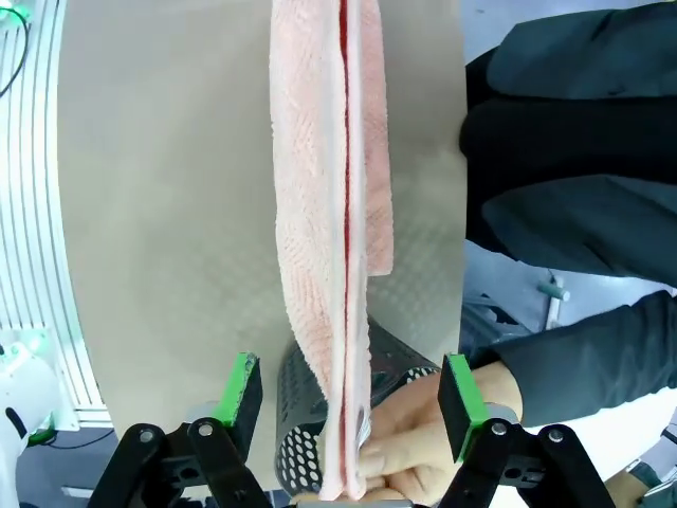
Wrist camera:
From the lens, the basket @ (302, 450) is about 0.335 m away.
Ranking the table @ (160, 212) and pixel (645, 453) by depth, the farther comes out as pixel (645, 453).
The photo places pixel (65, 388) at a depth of 0.610 m.
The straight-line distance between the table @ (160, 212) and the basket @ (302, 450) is 0.342 m.
